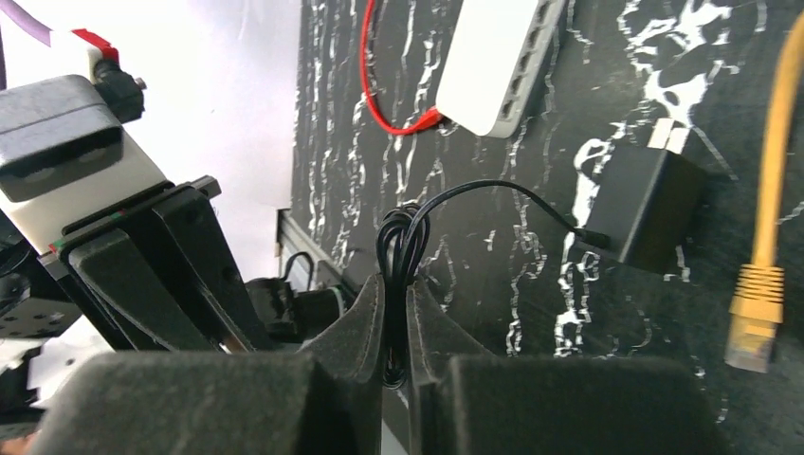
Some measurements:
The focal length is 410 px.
how much to nudge the hand left or right for the black power lead at pixel (411, 227)
Roughly is fine.
11 mm to the right.
In which lateral direction, left or right, does the black plug at pixel (651, 180) sit relative to the gripper?
Options: left | right
right
How far from the camera would you say the black plug at pixel (651, 180) is?
Options: 176 mm | 468 mm | 761 mm | 287 mm
176 mm
